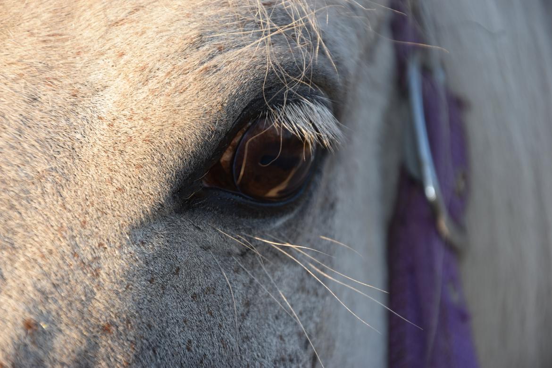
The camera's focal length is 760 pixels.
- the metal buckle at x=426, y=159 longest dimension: 6.8 centimetres.
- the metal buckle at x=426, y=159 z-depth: 25.3 centimetres.
